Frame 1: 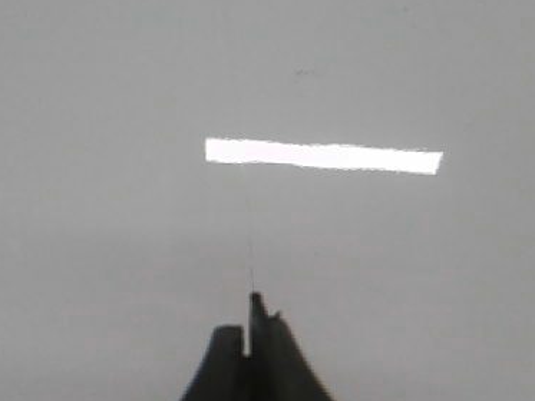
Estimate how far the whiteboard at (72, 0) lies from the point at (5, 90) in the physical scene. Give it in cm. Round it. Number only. 5
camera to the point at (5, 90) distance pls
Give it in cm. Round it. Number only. 32
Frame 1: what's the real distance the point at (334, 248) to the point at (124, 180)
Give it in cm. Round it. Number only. 10
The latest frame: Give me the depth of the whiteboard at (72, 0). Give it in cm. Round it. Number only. 32
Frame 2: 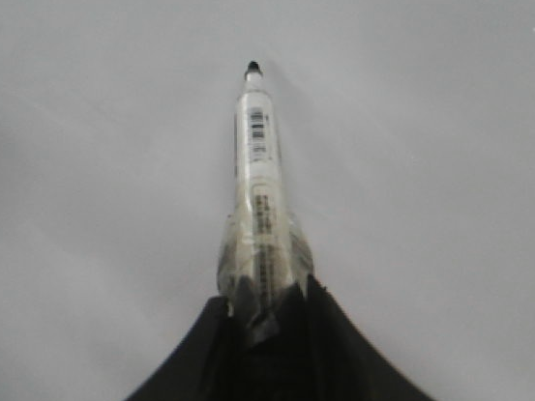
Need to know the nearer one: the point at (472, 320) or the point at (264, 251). point at (264, 251)
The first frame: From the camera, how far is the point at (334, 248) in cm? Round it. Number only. 32
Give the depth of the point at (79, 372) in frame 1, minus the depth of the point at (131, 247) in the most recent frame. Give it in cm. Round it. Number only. 5
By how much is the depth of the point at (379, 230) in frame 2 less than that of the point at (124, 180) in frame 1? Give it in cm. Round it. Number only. 12
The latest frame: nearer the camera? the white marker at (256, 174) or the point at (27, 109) white marker at (256, 174)
